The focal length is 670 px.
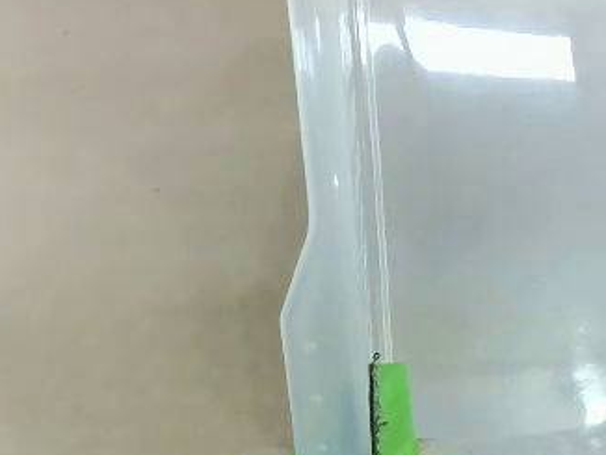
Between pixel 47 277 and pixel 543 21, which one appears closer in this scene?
pixel 543 21

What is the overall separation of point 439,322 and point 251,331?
5.7 centimetres

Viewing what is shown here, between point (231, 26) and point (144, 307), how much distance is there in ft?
0.291

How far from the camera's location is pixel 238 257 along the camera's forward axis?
19.7 cm

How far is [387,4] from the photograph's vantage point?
0.162 m

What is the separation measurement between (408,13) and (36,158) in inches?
4.57

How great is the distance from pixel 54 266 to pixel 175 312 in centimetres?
4.2

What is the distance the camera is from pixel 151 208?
0.195 meters

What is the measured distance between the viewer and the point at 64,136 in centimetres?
19.0

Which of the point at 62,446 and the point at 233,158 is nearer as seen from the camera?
the point at 233,158

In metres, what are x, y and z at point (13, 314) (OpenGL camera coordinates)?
(-0.097, -0.029, -0.210)

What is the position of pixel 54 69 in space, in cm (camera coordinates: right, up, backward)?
(-7.3, 4.6, -18.4)

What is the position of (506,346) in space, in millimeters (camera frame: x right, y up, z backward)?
(59, -35, -187)

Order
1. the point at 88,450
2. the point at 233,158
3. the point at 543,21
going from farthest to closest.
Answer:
the point at 88,450, the point at 233,158, the point at 543,21

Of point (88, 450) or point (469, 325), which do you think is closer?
point (469, 325)

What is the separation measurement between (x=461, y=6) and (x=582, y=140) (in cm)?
4.9

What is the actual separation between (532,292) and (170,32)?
0.408 feet

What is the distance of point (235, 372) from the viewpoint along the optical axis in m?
0.209

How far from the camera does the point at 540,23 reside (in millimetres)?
160

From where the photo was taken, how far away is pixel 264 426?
21.4cm

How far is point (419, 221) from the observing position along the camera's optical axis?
0.179 metres

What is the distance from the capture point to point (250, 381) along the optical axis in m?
0.209

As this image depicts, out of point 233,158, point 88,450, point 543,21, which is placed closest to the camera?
point 543,21
